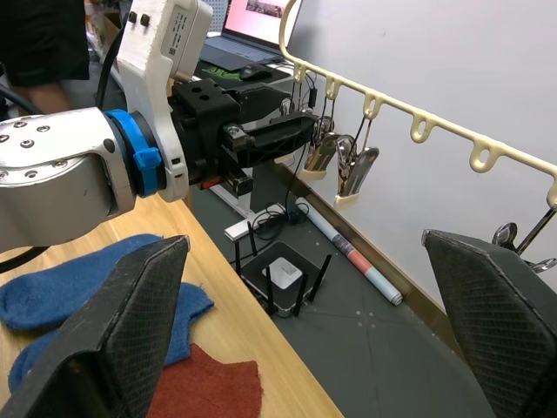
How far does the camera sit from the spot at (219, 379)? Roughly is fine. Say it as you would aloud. three hundred eight millimetres
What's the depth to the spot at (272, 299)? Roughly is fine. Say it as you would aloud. one thousand forty-two millimetres
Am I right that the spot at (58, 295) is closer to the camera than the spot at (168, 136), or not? no
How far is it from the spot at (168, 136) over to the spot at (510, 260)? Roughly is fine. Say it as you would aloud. one hundred sixty-eight millimetres
